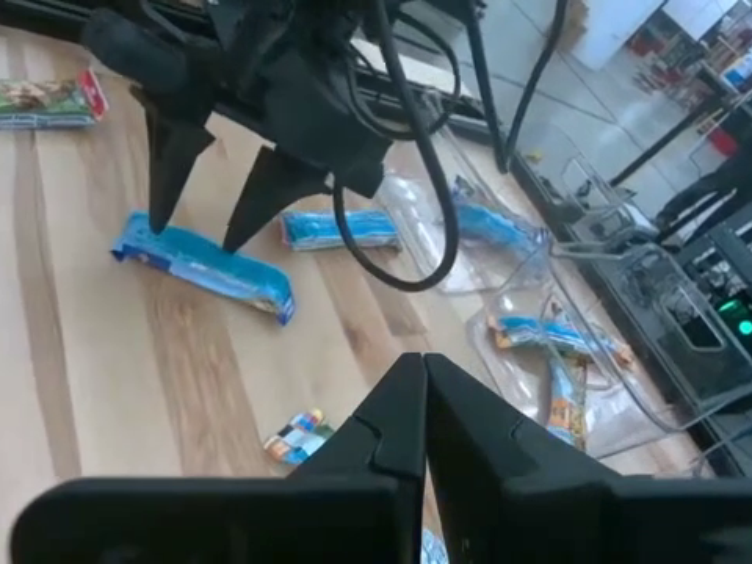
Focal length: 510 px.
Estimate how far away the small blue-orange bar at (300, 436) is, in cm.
31.6
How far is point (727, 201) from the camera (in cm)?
311.7
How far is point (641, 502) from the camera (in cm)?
3.5
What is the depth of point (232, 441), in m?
0.280
